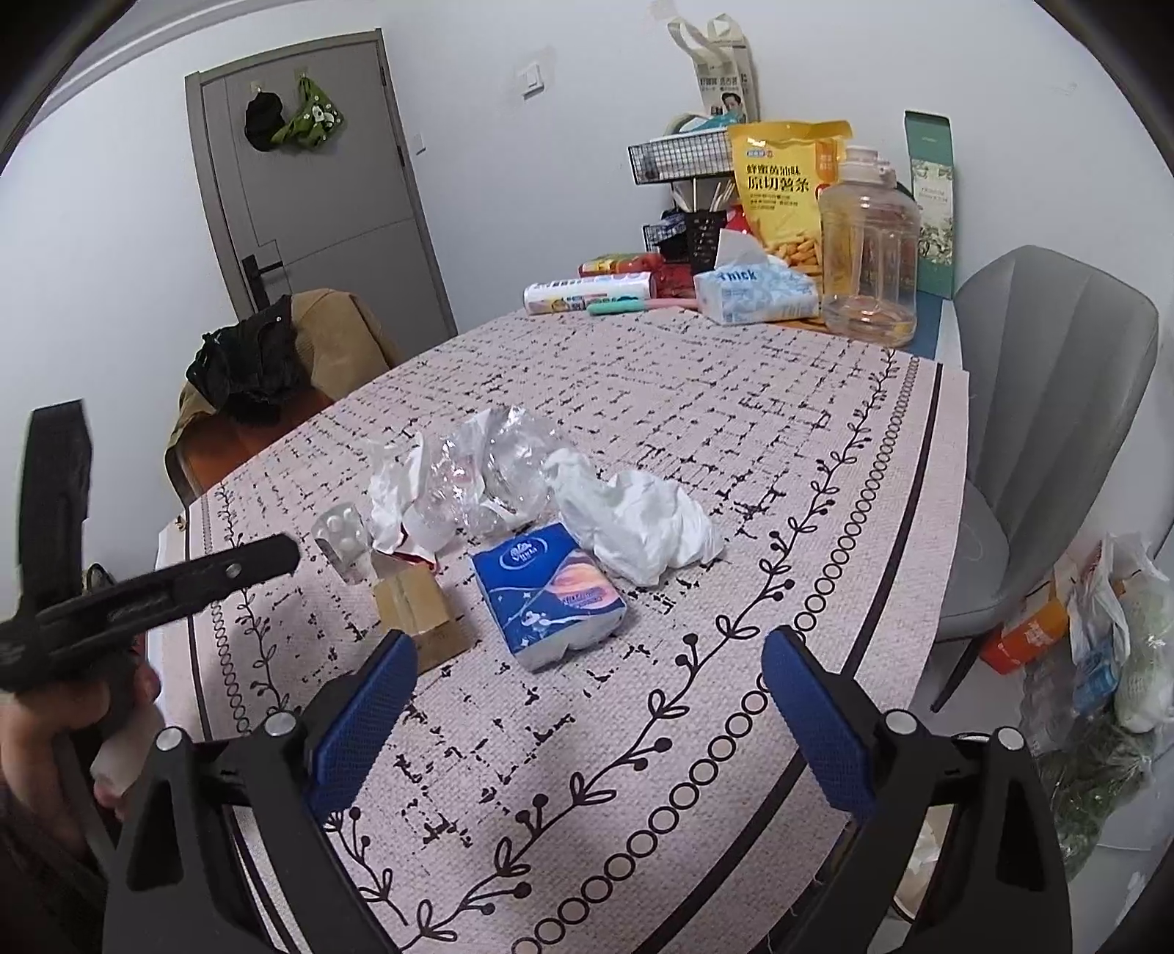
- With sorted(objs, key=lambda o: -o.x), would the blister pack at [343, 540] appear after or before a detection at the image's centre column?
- After.
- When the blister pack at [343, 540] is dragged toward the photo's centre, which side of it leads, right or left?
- Right.
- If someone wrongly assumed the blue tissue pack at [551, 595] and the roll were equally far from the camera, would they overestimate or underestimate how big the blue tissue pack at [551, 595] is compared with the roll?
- Overestimate.
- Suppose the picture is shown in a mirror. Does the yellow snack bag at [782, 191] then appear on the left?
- Yes.
